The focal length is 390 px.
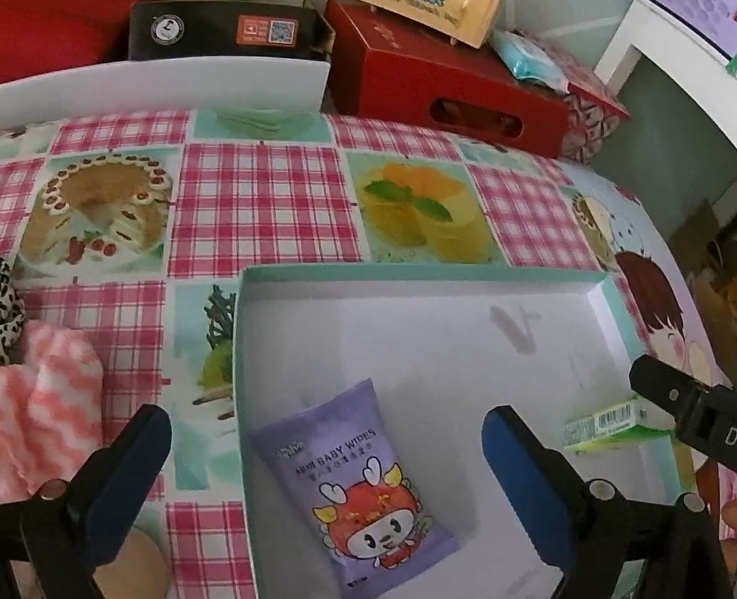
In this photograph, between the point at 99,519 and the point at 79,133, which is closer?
the point at 99,519

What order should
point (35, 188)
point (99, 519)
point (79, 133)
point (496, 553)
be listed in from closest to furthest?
point (99, 519) → point (496, 553) → point (35, 188) → point (79, 133)

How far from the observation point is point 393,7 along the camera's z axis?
0.42 meters

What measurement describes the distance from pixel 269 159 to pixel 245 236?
76 millimetres

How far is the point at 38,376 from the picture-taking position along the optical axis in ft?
0.38

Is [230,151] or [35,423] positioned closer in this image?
[35,423]

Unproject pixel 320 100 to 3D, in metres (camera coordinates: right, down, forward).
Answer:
(-0.044, -0.200, 0.347)

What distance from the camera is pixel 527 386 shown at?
9.13 inches

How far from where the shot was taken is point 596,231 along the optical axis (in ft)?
1.19

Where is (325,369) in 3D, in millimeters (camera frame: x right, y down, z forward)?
(-22, 37, 200)

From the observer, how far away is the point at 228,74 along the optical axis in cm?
29.7

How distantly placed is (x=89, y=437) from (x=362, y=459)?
12.3 centimetres

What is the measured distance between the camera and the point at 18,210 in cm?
18.5

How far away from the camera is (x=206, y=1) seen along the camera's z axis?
24.4 centimetres

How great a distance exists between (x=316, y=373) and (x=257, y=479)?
0.207 feet

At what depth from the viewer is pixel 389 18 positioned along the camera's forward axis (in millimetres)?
441

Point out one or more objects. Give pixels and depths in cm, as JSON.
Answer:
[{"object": "purple wipes pack", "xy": [354, 497], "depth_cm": 15.5}, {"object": "bench", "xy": [264, 184], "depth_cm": 25.6}, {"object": "pink cloth", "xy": [32, 422], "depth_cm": 11.0}, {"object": "teal-rimmed box", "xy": [426, 272], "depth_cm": 22.5}]

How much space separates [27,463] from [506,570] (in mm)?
246
